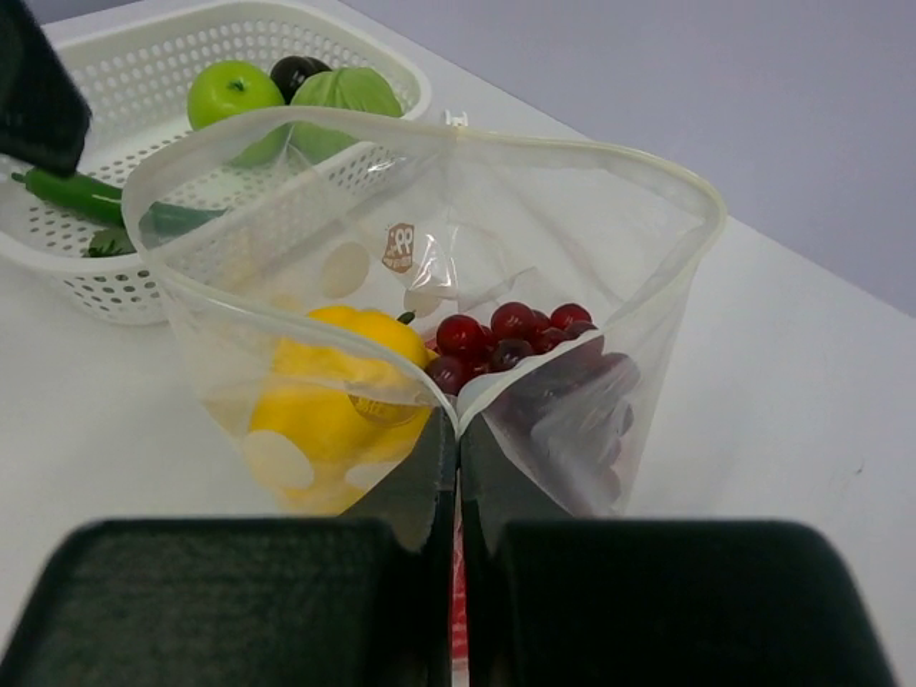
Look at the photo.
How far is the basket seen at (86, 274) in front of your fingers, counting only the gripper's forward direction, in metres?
Something like 0.151m.

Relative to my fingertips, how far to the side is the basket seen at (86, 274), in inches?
I'd say 8.2in to the left.

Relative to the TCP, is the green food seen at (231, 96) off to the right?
no

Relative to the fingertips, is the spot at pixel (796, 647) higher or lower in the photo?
The spot at pixel (796, 647) is lower in the photo.

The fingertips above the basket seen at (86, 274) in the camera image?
No.

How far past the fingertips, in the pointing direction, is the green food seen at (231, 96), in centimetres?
That'd be 36.2cm.

